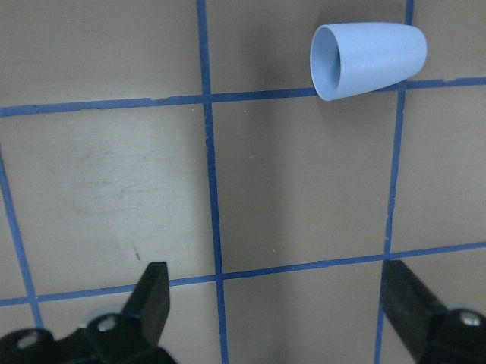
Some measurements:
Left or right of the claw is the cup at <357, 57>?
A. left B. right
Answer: B
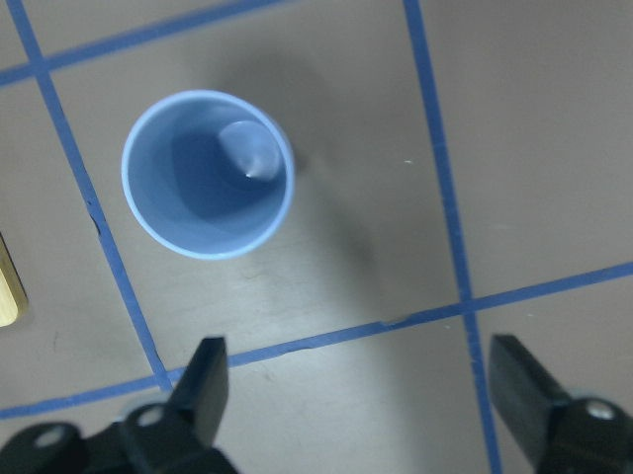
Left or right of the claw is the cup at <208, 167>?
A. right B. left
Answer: B
